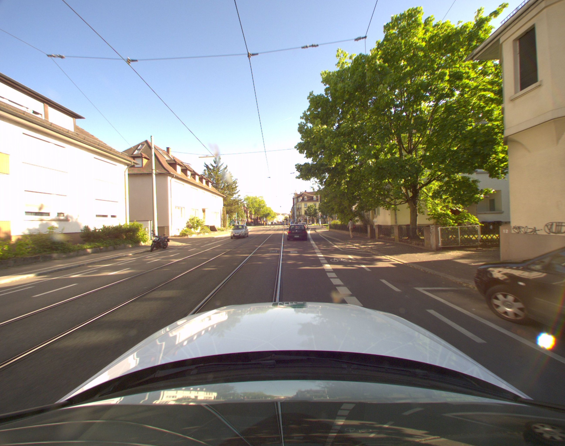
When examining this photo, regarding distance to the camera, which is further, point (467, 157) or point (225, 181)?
point (225, 181)

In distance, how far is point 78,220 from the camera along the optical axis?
45.1 feet

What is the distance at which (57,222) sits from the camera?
41.1 feet

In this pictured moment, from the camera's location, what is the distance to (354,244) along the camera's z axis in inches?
537

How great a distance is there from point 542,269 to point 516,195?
529cm

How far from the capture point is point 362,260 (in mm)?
8327

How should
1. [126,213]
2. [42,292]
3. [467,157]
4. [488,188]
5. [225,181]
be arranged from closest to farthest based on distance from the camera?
[42,292] → [467,157] → [488,188] → [126,213] → [225,181]

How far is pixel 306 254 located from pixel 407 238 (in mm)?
6472

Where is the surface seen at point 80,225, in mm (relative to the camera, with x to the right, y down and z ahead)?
(-13577, 230, 13974)

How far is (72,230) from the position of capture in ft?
43.9

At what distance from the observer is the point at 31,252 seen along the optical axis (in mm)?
9692

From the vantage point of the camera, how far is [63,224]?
1283cm

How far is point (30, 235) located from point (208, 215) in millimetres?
26351

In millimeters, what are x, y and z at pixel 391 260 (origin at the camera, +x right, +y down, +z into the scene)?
(4120, 1518, 8308)

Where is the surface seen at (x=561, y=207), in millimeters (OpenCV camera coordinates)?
(6957, -345, 5347)

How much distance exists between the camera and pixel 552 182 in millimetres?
5502

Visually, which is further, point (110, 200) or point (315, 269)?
point (110, 200)

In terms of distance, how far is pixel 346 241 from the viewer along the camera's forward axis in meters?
15.7

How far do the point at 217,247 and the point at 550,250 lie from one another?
46.3ft

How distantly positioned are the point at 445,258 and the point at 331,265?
4.50 meters

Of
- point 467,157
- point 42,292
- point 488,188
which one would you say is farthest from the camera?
point 488,188

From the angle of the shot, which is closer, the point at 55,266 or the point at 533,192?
the point at 533,192

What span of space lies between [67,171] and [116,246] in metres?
5.34
